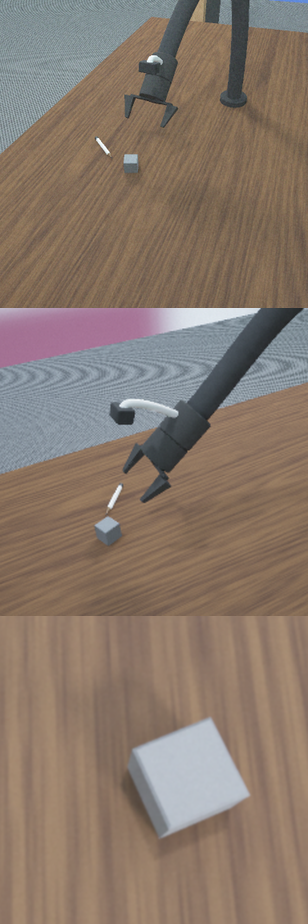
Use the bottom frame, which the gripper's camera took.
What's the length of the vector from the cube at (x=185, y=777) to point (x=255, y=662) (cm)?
9

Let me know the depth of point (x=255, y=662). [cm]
29

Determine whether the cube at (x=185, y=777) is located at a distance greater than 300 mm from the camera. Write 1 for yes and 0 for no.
0

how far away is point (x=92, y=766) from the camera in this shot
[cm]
27

